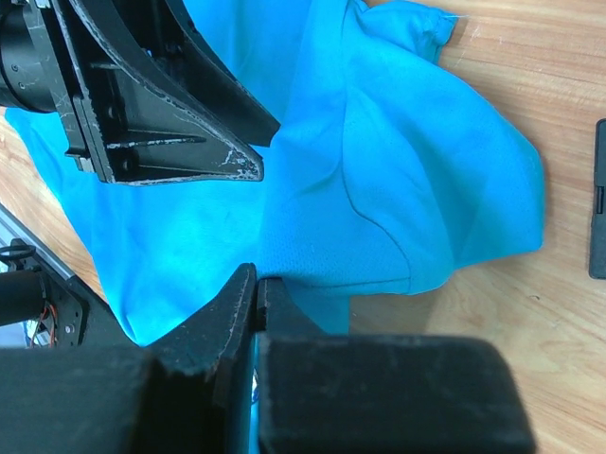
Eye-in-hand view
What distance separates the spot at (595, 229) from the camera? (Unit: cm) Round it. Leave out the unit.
19
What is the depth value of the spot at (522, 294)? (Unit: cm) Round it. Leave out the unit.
21
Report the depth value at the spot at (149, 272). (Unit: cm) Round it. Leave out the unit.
36
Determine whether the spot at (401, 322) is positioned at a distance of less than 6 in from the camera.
No.
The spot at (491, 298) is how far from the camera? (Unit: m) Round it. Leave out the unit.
0.22
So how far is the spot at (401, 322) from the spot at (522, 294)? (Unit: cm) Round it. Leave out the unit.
7
